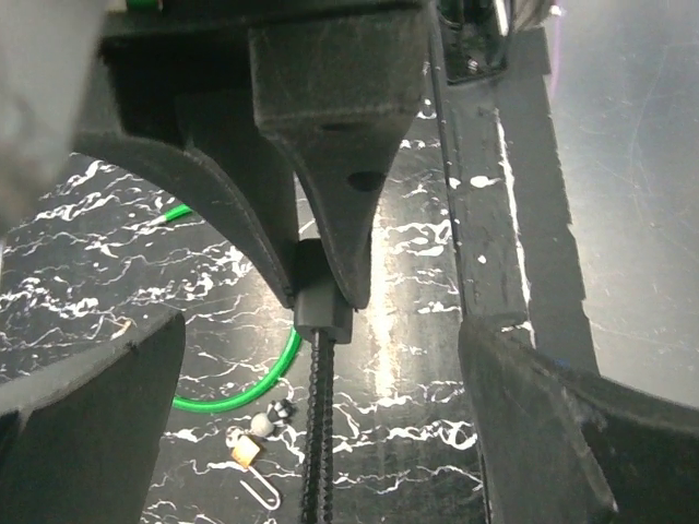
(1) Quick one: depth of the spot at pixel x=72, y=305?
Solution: I'd say 670 mm.
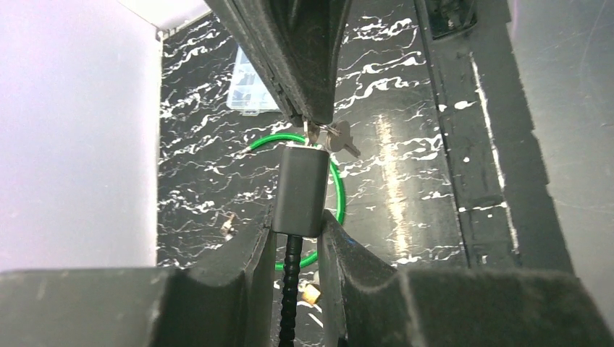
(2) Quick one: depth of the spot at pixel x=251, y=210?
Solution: I'd say 669 mm.
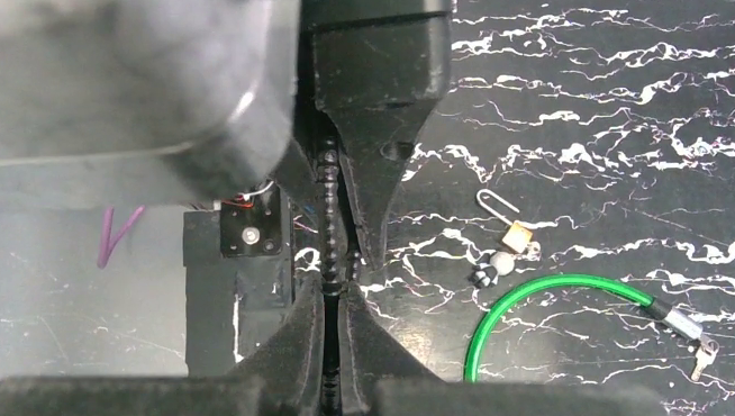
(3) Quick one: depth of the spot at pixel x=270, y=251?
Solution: I'd say 552 mm.
